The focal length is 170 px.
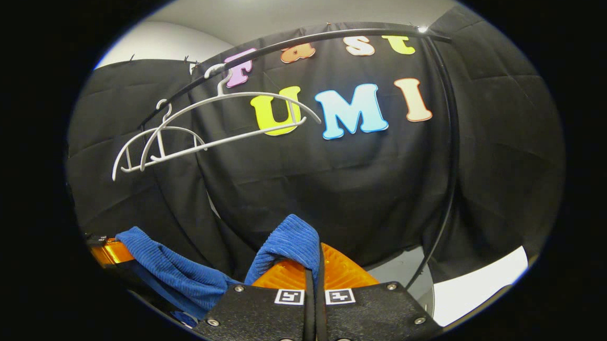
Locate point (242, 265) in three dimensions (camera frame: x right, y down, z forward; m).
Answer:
(-0.481, 0.831, 1.055)

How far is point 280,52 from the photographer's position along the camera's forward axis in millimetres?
881

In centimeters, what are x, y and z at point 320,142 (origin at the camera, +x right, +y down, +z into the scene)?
(9.0, -17.1, 91.2)

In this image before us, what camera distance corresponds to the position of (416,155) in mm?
808

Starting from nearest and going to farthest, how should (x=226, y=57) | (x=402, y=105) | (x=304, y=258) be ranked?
(x=304, y=258)
(x=402, y=105)
(x=226, y=57)

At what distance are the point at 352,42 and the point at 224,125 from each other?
1070 millimetres

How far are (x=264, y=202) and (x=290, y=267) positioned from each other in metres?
0.943

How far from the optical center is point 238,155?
3.306 ft

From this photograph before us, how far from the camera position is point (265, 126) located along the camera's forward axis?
3.278 feet

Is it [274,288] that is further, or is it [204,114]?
[204,114]

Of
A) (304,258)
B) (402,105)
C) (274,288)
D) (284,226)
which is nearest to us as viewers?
(274,288)

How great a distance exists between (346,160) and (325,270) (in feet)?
2.737

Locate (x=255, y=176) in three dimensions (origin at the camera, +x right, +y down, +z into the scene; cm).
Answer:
(-28.8, 3.8, 99.9)

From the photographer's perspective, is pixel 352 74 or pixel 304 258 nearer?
pixel 304 258

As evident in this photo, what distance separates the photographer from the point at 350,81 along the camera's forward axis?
0.829m

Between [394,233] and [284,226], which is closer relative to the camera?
[284,226]

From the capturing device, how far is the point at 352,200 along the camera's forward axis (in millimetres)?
900

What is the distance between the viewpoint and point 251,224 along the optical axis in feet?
3.454

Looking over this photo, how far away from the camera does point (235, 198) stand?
1.046 metres

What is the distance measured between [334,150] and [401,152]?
0.384 m

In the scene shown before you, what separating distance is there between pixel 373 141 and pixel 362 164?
15.4 cm

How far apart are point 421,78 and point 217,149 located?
143.5 centimetres

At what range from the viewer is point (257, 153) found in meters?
0.986
